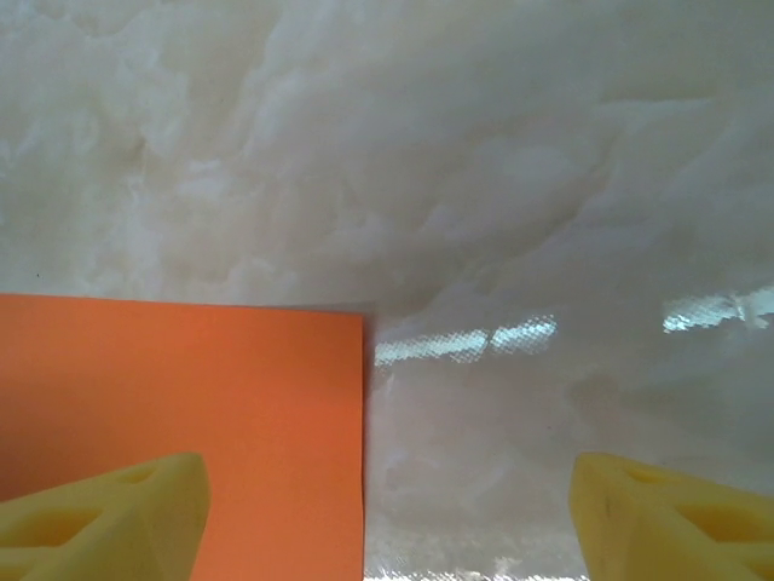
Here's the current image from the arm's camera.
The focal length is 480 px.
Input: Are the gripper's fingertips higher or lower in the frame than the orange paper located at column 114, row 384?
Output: In the frame, the gripper's fingertips appear lower than the orange paper located at column 114, row 384.
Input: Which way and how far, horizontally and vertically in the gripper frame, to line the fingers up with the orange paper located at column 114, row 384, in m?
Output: It's 0.098 m to the left and 0.029 m down.
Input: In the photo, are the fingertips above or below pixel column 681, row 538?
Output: In the photo, the fingertips are above pixel column 681, row 538.
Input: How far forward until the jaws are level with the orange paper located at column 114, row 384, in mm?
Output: That'd be 70 mm.
